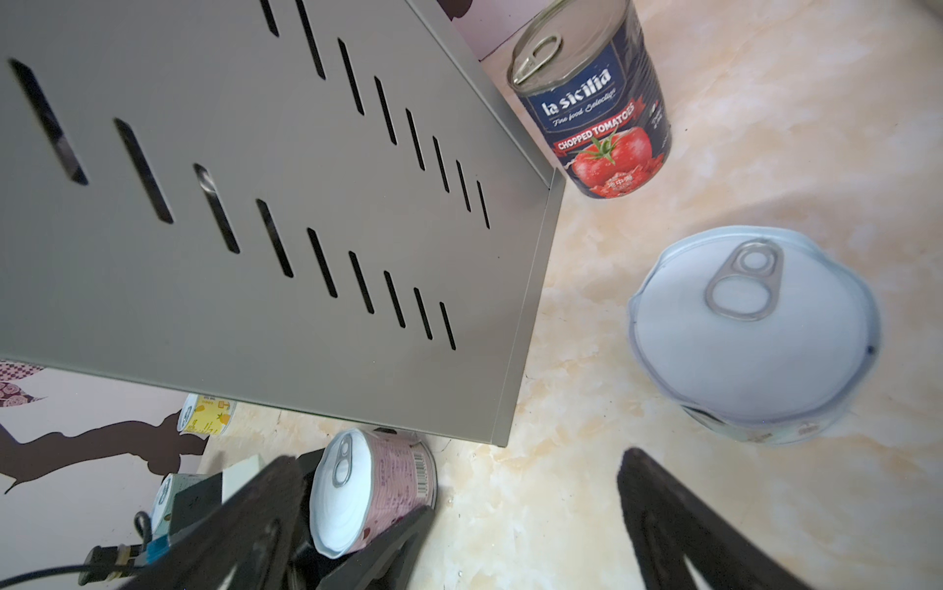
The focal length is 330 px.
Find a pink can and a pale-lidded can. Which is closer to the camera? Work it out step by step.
Pink can: at (373, 490), depth ≈ 21.9 cm
Pale-lidded can: at (751, 326), depth ≈ 12.3 cm
Compare the depths: 12.3 < 21.9
Closer to the camera: pale-lidded can
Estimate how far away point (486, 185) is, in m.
0.21
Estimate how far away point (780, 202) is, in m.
0.18
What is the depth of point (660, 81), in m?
0.26
